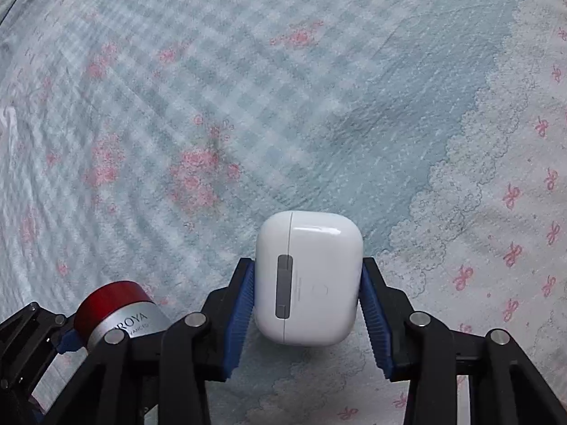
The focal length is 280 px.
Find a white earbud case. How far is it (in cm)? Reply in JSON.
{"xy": [307, 253], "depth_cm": 10.3}
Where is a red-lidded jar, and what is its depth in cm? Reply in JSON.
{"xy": [120, 304], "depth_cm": 10.8}
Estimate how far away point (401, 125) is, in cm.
15.8
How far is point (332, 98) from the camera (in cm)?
16.2
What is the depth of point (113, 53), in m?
0.183
